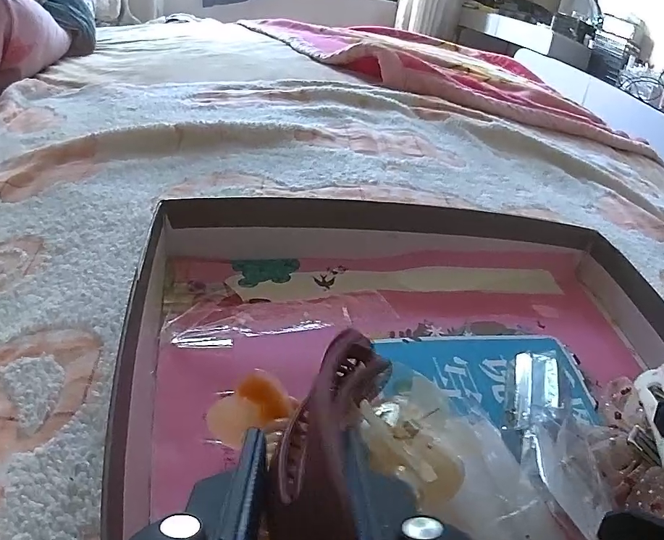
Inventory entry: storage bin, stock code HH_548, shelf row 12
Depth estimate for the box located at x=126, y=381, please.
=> Estimated at 13 centimetres.
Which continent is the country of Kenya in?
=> Kenya is in Africa.
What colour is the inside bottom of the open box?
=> The inside bottom of the box is mostly pink.
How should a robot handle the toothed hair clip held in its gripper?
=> It should hold it with a gentle, steady grip so that the thin teeth don't snap.
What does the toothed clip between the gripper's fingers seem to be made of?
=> It seems to be made of plastic.
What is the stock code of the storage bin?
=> HH_548
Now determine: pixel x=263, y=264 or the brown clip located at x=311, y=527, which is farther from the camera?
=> I'd go with pixel x=263, y=264.
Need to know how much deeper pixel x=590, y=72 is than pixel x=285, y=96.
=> Looks like 139 centimetres.
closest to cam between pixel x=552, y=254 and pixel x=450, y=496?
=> Pixel x=450, y=496, by the look of it.
